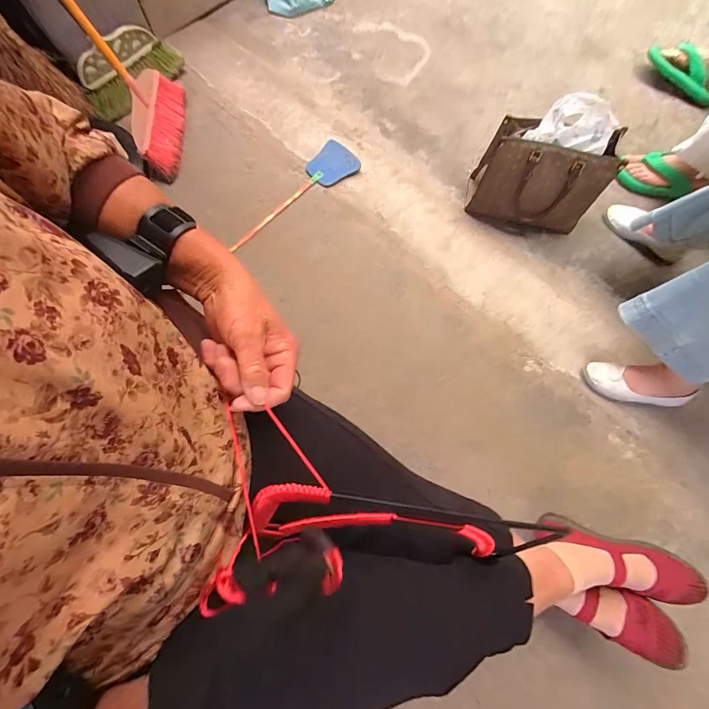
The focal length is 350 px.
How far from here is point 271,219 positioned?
98.7 cm

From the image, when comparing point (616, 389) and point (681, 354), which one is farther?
point (616, 389)

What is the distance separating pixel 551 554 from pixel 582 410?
1.369 feet

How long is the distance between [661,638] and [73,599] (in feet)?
2.634

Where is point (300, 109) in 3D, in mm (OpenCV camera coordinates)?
(-186, -852, 1218)

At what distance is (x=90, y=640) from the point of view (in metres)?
0.223

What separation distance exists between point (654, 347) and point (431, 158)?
83.2 cm

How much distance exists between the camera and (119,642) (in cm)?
24.2

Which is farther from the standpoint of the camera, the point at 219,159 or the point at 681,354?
the point at 219,159

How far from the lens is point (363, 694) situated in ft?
1.062

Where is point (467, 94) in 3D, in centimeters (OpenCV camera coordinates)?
(39.9, -91.5, 123.5)

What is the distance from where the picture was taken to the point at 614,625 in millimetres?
585

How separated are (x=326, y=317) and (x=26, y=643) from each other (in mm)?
724

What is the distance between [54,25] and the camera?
940 mm

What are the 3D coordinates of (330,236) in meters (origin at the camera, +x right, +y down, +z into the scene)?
(-0.067, -0.326, 0.970)

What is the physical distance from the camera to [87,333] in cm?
20.6

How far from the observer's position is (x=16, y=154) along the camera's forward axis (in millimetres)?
232

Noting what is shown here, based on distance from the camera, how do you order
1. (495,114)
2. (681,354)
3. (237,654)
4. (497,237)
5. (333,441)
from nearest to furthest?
(237,654) → (333,441) → (681,354) → (497,237) → (495,114)

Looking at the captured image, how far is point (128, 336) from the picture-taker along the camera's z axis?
0.236 m

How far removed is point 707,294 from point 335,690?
83.0 cm

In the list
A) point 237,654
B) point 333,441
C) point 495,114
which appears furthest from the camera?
point 495,114

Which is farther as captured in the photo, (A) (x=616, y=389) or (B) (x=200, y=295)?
(A) (x=616, y=389)

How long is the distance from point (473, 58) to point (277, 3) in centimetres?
80.7
